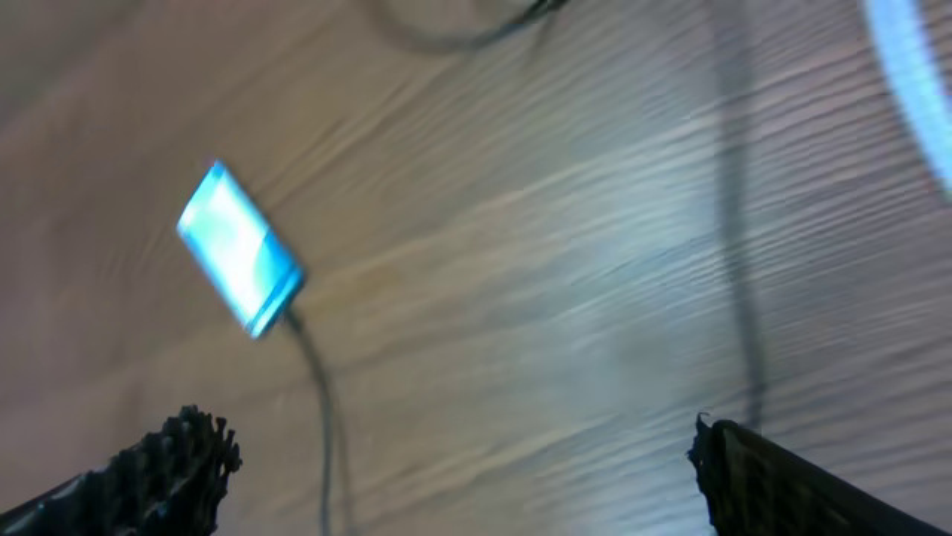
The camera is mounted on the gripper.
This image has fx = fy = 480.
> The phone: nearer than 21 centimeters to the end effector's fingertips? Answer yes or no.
No
